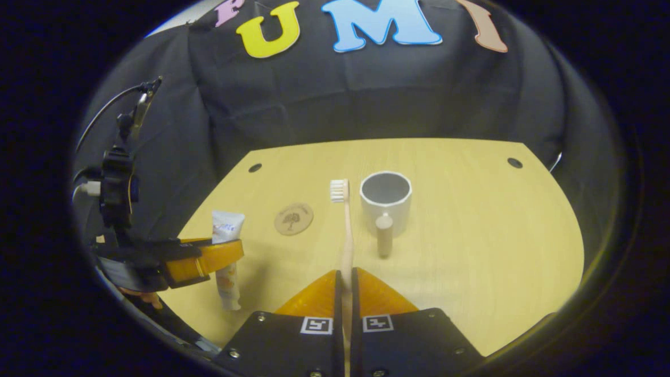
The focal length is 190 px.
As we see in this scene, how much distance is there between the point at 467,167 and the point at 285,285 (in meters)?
0.497

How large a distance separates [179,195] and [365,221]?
962mm

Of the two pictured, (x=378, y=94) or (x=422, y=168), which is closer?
(x=422, y=168)

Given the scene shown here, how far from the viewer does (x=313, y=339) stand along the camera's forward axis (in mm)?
53

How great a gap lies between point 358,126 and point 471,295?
2.112ft

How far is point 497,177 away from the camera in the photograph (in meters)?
0.335

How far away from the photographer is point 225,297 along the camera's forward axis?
0.548ft

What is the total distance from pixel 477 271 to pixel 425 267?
3.60 inches

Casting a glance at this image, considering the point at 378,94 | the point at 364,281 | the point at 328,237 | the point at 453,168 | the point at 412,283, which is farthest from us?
the point at 378,94

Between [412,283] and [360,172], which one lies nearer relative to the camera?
[412,283]

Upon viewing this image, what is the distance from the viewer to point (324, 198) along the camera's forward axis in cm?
40.1

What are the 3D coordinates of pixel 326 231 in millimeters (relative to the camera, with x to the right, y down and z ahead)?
(-15, 85, 322)

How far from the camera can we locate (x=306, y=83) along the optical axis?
58.0cm

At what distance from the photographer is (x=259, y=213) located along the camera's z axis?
40.2cm

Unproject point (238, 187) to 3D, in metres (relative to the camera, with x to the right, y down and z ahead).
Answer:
(-0.306, -0.008, 0.540)

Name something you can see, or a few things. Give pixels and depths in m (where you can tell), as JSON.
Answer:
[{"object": "white cup", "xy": [385, 203]}, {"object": "coaster", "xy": [294, 218], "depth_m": 0.366}, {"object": "toothbrush", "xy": [348, 250]}]

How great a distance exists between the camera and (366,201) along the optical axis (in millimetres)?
239

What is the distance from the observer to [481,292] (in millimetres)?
164
